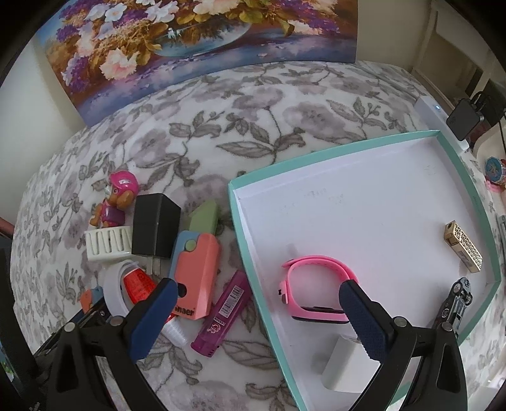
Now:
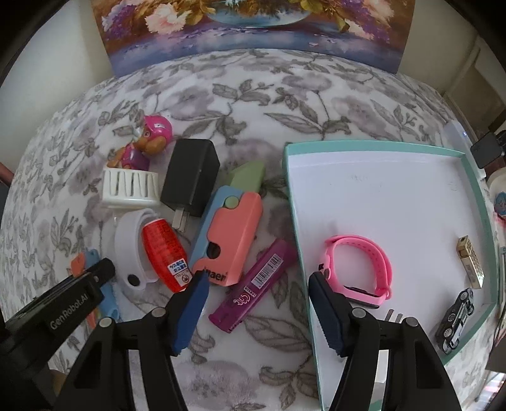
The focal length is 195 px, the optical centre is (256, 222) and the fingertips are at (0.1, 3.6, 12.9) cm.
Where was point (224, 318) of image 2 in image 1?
[202, 345]
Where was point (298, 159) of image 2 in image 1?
[246, 189]
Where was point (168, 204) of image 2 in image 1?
[139, 255]
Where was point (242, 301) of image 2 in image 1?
[214, 330]
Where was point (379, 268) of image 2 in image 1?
[342, 283]
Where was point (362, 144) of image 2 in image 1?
[315, 157]
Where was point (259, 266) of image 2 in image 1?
[223, 297]
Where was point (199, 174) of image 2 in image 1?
[157, 227]
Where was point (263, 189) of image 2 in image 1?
[220, 225]
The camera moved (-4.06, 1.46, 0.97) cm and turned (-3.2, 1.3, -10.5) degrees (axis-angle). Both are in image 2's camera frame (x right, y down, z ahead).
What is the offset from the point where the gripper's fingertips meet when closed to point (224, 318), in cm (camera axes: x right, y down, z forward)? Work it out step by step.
Same point in image 1: (202, 345)
Lens distortion: too large to triangulate
Depth by eye ≈ 12.6 cm
Right of the camera ≈ -2.3 cm
Down from the camera ≈ 6.8 cm
From the fingertips = (right, down, depth) - fingertips = (-2.3, 6.8, 12.6) - (0.1, 3.6, 12.9) = (-2.4, 3.2, -0.3) cm
Is that point where the fingertips would close? no
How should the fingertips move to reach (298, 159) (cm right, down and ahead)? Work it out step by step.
Same point in image 1: (246, 189)
Lens distortion: small
With the camera's turn undone = (246, 189) rotated by (3.2, -1.3, 10.5) degrees = (249, 176)
Parallax in x = 249 - 298 = -49 px
Pixels from centre = 249 - 256 = -7 px
Depth = (focal length × move right - pixels from centre × move ahead) / parallax = (195 × (-4.06) - (-7) × 0.97) / (-49) = (-791.7 - (-6.79)) / (-49) = -784.91 / (-49) = 16.0 cm
Right of the camera ≈ 3.6 cm
Down from the camera ≈ -5.5 cm
From the fingertips = (right, down, depth) - fingertips = (3.6, -5.5, 16.0) - (0.1, 3.6, 12.9) = (3.5, -9.1, 3.1) cm
Is that point where the fingertips would close? no
